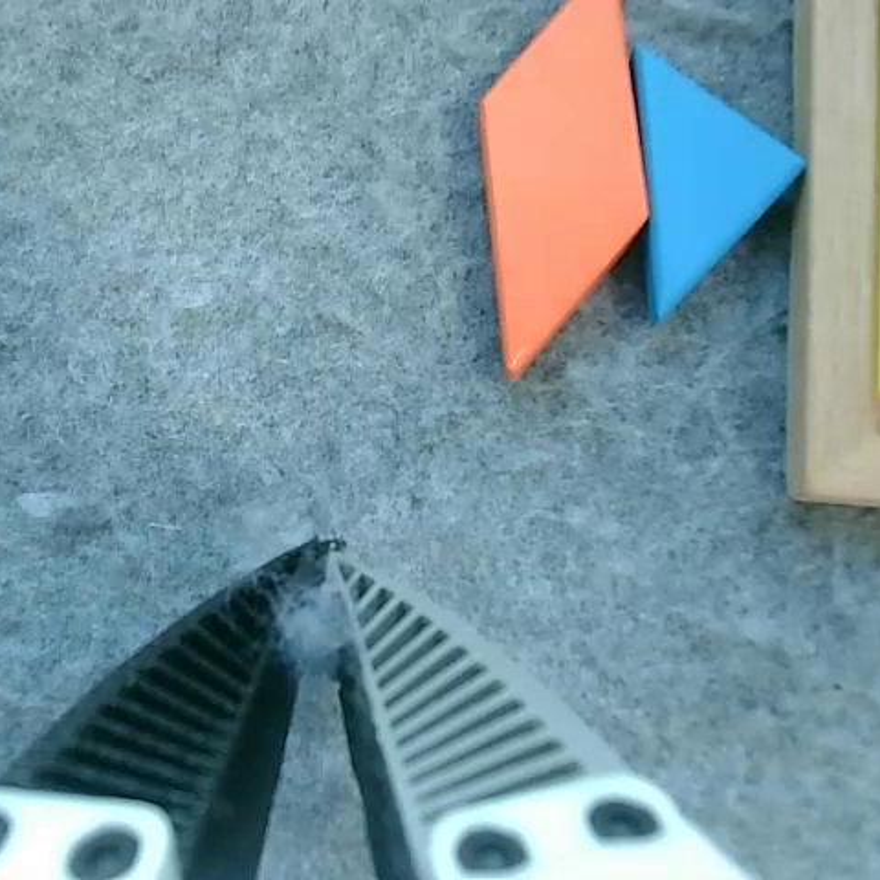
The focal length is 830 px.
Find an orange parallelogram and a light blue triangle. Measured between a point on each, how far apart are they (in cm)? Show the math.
Orange parallelogram: at (560, 175), depth: about 13.5 cm
Light blue triangle: at (703, 175), depth: about 13.1 cm
Gap across the image: about 2.2 cm
Depth gap = 13.5 - 13.1 = 0.4 cm
Distance = sqrt(gap across the image^2 + depth gap^2) = sqrt(2.2^2 + 0.4^2) = 2.2 cm
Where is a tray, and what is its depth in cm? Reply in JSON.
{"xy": [831, 367], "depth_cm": 12.4}
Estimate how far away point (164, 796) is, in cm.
8.2
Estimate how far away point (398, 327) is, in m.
0.146
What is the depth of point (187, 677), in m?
0.099
